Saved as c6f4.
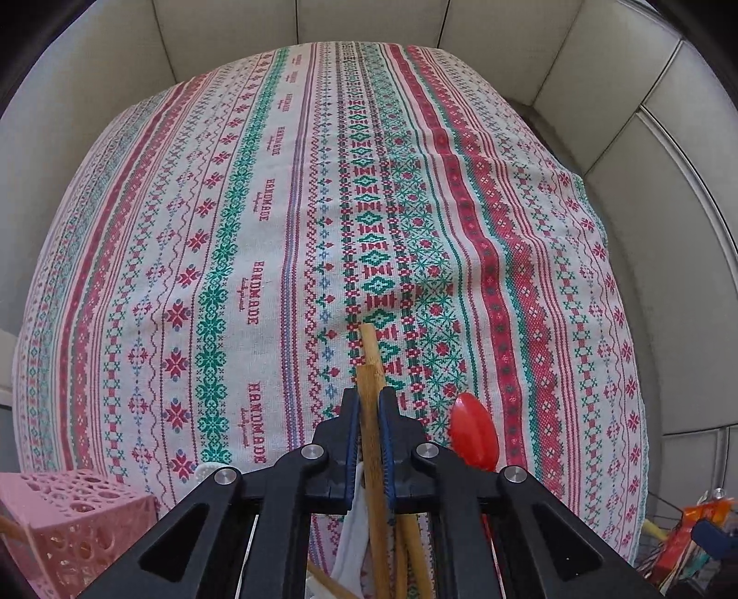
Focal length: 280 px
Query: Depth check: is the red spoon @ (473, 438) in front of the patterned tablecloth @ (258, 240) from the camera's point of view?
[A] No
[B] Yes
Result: B
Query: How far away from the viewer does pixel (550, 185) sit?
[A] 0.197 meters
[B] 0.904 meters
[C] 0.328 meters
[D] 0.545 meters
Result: A
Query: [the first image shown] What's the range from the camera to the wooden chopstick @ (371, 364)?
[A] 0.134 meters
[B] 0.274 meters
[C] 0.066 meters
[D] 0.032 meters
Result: A
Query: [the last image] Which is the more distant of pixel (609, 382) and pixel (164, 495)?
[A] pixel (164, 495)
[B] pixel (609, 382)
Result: B
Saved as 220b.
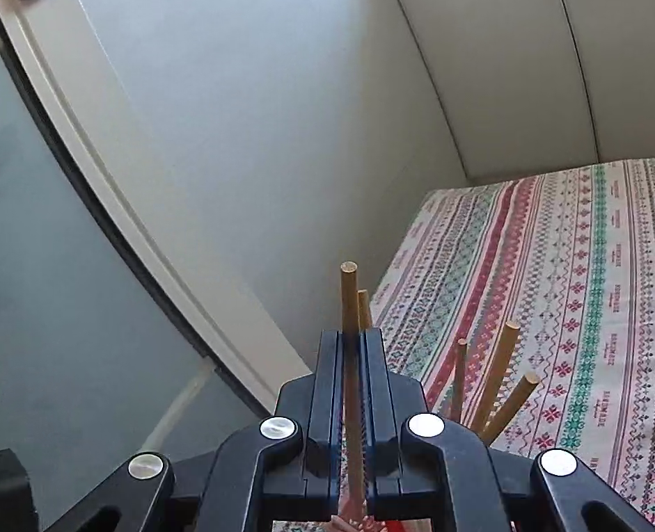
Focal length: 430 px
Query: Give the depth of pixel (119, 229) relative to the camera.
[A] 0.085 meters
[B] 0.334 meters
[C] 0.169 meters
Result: B
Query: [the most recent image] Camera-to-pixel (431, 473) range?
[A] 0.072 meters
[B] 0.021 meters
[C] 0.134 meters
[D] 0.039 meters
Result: A
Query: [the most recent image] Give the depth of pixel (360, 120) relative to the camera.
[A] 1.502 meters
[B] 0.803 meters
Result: B
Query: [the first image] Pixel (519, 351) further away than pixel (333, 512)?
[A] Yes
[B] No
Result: A
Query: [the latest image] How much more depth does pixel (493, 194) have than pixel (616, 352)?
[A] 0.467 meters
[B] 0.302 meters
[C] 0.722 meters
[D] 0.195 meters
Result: B
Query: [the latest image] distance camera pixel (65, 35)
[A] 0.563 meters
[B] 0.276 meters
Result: B
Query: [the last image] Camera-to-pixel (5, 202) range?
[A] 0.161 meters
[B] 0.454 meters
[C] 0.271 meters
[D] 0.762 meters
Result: C
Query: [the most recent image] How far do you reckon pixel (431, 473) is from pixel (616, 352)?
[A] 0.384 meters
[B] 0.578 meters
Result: A
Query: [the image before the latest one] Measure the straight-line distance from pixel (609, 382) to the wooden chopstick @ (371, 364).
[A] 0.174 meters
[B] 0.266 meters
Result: A
